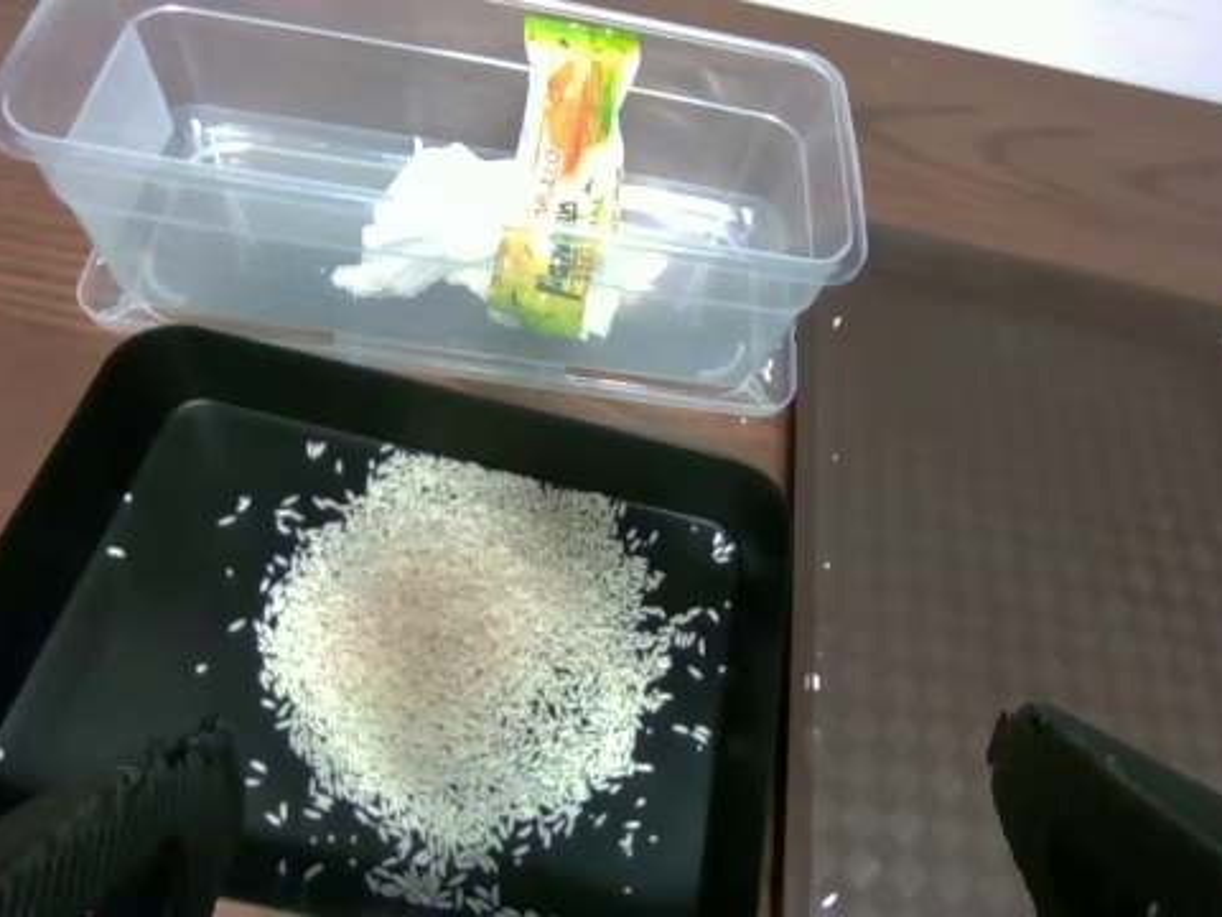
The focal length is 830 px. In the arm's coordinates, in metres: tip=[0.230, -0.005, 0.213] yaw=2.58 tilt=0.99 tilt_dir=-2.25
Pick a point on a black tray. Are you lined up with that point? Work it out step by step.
Black tray: pixel (59, 678)
Spot straight below the gripper: (488, 871)
Error right in the picture ≈ -0.159 m
Error up in the picture ≈ 0.059 m
Picture right, in the arm's axes = (cos(yaw), sin(yaw)) = (cos(2.58), sin(2.58)) = (-0.846, 0.533)
Picture up, in the arm's axes = (-sin(yaw), cos(yaw)) = (-0.533, -0.846)
Move = error right × picture right + error up × picture up = -0.159 × (-0.846, 0.533) + 0.059 × (-0.533, -0.846) = (0.103, -0.135) m
Target = tip + move = (0.230, -0.005) + (0.103, -0.135) = (0.333, -0.140) m
Length of the move = √(0.103² + (-0.135)²) = 0.170 m
Lined up (within 0.02 m)? 0.170 ≥ 0.02, so no
